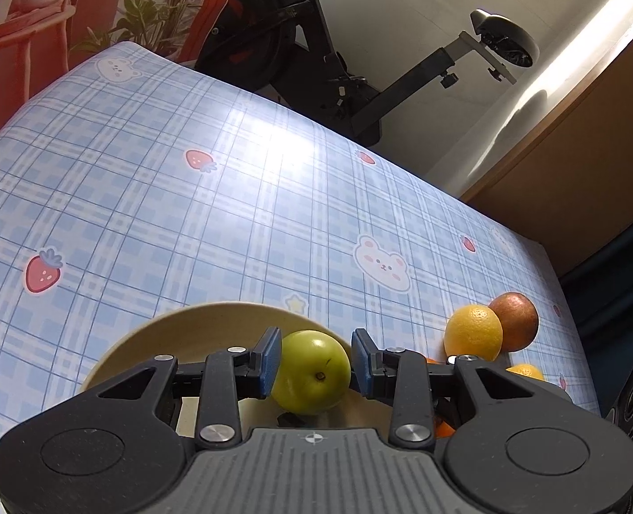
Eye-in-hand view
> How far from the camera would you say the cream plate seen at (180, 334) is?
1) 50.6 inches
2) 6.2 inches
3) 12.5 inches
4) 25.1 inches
2) 6.2 inches
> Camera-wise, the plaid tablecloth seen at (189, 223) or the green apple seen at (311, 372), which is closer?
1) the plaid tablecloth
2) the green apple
2) the green apple
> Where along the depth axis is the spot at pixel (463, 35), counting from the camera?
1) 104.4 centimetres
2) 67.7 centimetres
2) 67.7 centimetres
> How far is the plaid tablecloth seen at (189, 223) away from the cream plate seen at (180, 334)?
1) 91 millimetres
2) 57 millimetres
1) 91 millimetres
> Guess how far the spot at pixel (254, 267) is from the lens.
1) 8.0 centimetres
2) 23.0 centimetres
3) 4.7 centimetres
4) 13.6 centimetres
2) 23.0 centimetres
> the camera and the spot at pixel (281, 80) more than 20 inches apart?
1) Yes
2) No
1) Yes
